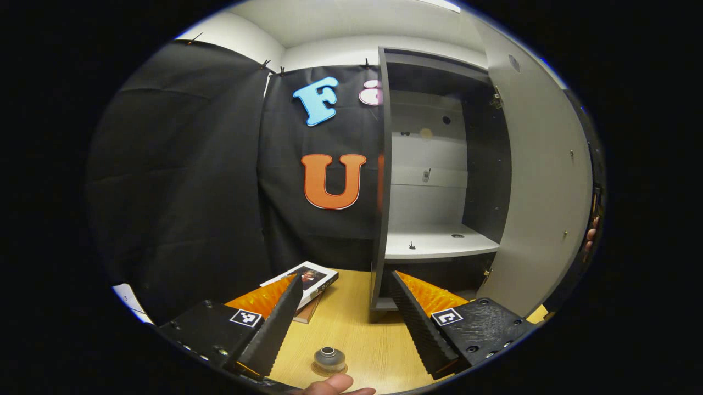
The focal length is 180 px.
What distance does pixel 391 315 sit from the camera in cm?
47.6

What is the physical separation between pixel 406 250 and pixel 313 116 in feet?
2.643

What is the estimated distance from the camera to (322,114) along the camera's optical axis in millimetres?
782

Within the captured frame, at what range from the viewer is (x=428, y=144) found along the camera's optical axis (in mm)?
556

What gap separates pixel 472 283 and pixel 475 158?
48.1cm

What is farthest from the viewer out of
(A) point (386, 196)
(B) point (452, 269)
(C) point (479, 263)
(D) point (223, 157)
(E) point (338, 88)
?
(E) point (338, 88)

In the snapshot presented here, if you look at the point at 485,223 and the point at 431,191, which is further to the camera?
the point at 431,191

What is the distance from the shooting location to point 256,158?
0.778m

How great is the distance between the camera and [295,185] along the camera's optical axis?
815mm

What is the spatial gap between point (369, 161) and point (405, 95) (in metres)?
0.373

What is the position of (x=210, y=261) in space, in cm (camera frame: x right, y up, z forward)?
(-64.3, -32.4, 57.2)

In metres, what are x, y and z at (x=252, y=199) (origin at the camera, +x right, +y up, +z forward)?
(-0.479, -0.002, 0.781)

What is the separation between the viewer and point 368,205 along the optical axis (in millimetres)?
782

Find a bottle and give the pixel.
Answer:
(328,359)

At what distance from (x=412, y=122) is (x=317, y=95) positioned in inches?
21.80

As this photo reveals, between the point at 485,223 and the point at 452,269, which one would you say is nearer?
the point at 485,223

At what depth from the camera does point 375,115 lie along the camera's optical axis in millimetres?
758

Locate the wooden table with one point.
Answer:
(352, 329)

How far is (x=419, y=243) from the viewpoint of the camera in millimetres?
418
